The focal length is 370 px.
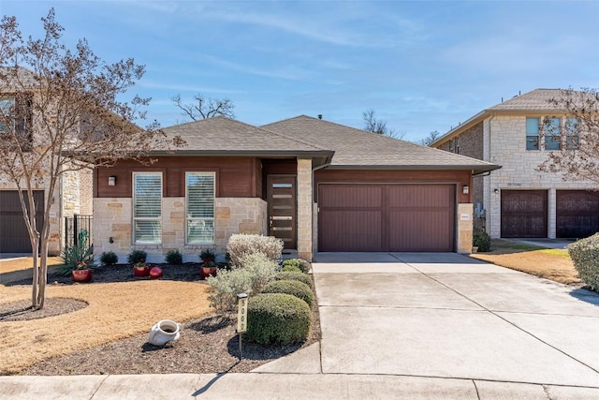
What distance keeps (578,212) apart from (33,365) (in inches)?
758

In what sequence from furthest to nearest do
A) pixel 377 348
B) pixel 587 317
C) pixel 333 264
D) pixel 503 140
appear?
pixel 503 140 → pixel 333 264 → pixel 587 317 → pixel 377 348

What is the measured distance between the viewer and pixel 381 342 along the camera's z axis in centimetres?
427

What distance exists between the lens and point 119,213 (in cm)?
952

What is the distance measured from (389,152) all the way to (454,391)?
10.1 metres

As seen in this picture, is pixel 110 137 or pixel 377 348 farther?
pixel 110 137

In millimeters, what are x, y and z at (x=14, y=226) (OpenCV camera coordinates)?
(-9618, 884, 12547)

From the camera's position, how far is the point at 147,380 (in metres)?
3.41

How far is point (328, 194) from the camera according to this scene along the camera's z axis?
12.1 metres

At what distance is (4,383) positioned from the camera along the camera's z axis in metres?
3.41

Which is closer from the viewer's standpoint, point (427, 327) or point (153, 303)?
point (427, 327)

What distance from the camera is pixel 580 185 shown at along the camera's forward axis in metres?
15.8

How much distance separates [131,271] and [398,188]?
8203mm

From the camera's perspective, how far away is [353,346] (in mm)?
4156

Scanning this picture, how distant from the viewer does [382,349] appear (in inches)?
160

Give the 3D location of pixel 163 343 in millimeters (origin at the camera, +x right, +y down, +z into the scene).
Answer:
(-1514, 1592, 4133)

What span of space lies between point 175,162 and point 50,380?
6.68 metres

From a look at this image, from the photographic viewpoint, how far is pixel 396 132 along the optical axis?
38.8 m

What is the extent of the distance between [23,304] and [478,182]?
1685cm

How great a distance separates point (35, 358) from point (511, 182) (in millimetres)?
16918

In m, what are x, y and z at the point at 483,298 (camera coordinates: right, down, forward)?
(3.13, 1.67, 6.32)

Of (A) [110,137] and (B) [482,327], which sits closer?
(B) [482,327]

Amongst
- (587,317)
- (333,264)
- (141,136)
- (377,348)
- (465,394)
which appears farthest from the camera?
(333,264)
